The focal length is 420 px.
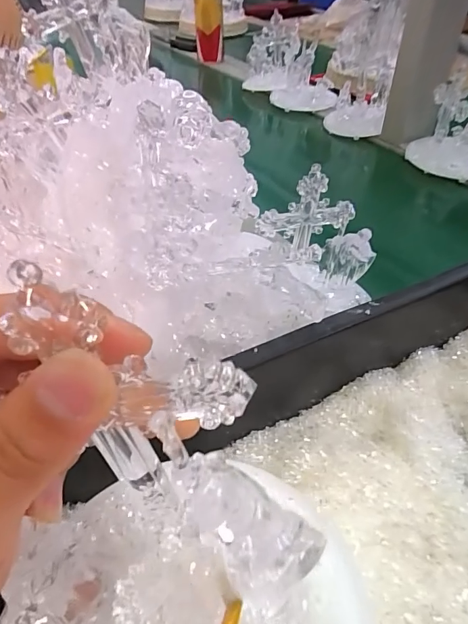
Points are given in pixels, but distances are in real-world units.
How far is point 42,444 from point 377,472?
21.4cm

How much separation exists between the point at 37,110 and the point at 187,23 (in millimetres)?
1319

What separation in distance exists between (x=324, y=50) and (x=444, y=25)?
2.565ft

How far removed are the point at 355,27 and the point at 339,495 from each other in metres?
0.972

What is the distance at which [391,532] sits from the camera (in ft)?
0.787

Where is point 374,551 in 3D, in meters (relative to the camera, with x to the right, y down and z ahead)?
(0.077, 0.131, 0.232)

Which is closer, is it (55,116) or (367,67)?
(55,116)

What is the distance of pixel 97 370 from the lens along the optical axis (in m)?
0.100

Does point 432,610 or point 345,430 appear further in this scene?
point 345,430

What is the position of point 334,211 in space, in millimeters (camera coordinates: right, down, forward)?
(84, -84, 354)

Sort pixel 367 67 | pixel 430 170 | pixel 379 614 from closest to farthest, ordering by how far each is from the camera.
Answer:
1. pixel 379 614
2. pixel 430 170
3. pixel 367 67

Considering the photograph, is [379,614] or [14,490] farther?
[379,614]

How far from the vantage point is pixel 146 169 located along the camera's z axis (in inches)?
9.91

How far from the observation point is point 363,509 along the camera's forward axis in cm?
24.2

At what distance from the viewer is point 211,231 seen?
305 mm

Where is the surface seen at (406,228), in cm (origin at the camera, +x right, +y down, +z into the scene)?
(29.7, -14.3, 72.7)

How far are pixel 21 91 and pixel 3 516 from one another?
22.1 cm

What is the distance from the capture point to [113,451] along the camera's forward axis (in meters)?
0.137

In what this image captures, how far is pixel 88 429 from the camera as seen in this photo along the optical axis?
0.105 metres

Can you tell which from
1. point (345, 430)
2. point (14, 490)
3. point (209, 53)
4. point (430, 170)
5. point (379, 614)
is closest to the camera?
point (14, 490)

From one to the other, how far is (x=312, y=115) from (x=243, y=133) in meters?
0.572

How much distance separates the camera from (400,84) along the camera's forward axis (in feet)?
1.978

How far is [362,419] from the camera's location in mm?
299
